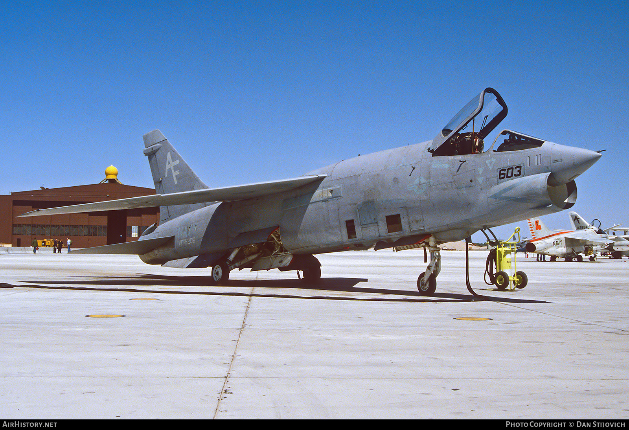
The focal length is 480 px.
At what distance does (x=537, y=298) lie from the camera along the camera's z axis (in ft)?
39.3

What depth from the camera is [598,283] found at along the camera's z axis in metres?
18.2

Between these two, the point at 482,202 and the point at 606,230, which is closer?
the point at 482,202

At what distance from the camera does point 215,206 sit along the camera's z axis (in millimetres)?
15930

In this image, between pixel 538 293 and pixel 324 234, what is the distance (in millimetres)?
6309

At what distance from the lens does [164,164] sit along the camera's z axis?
713 inches

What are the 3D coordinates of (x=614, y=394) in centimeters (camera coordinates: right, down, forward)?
(231, 138, 372)

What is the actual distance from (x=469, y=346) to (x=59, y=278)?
16.2 meters

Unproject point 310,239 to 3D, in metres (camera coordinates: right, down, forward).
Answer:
(-0.11, 0.67, 13.38)

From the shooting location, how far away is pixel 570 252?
149 feet

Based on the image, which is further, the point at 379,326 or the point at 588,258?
the point at 588,258

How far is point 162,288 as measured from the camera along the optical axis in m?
14.0

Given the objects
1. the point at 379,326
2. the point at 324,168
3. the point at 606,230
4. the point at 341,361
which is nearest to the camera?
the point at 341,361

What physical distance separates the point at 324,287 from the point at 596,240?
36520mm

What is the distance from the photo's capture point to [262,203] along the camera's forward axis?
14492 mm

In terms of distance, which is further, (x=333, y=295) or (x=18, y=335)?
(x=333, y=295)

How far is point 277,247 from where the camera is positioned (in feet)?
47.9

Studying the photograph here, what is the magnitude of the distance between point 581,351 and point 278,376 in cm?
349

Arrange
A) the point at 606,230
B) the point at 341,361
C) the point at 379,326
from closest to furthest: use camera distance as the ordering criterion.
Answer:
the point at 341,361, the point at 379,326, the point at 606,230

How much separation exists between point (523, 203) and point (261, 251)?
25.4ft

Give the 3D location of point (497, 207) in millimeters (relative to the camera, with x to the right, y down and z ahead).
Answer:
(3925, -164, 10328)

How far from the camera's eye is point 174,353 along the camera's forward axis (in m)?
5.09

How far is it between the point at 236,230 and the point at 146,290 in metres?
3.21
